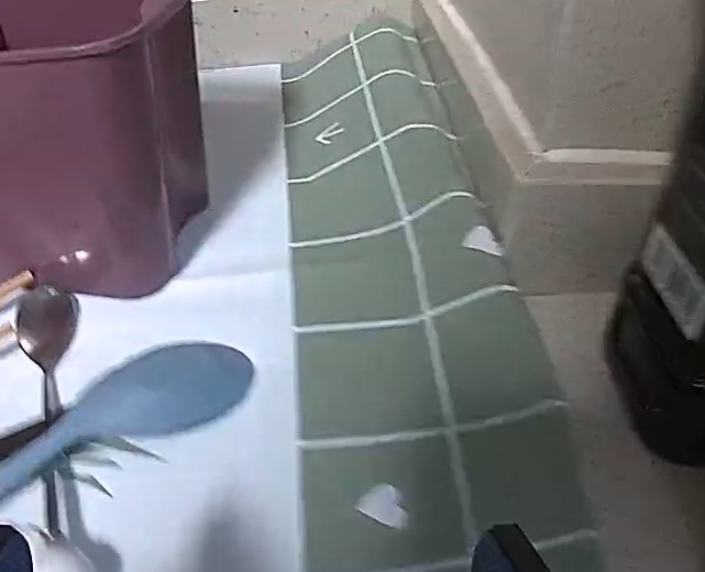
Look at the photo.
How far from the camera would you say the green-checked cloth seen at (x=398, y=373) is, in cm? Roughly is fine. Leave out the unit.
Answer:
23
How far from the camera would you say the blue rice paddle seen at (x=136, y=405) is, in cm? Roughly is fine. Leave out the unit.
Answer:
22
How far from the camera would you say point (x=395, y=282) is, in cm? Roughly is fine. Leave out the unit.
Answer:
26
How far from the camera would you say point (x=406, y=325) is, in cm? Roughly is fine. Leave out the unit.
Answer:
24
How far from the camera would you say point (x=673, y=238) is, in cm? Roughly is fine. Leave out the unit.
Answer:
19
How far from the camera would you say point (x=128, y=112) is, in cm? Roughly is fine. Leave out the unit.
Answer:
20
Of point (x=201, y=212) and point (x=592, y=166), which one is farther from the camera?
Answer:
point (x=201, y=212)
